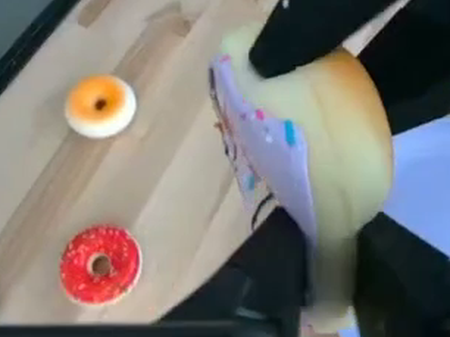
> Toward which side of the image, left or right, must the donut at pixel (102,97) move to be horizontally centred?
Right.
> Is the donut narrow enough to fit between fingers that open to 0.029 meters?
No.
